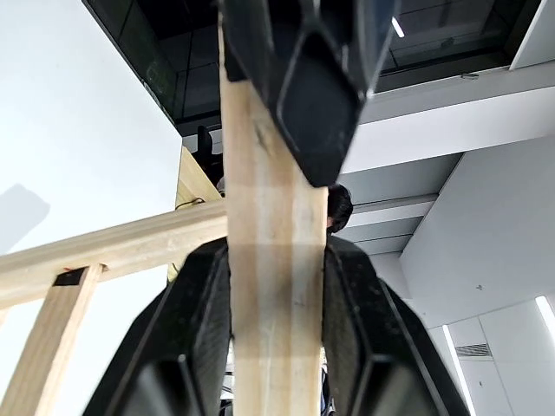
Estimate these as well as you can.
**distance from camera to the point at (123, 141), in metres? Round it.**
0.44 m.

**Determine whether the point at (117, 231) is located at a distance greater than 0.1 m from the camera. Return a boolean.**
True

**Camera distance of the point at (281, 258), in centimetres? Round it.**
8 cm.

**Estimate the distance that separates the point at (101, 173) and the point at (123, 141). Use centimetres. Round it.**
9 cm.

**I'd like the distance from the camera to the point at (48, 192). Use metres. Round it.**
0.30 m.

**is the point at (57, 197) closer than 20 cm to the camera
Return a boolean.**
False

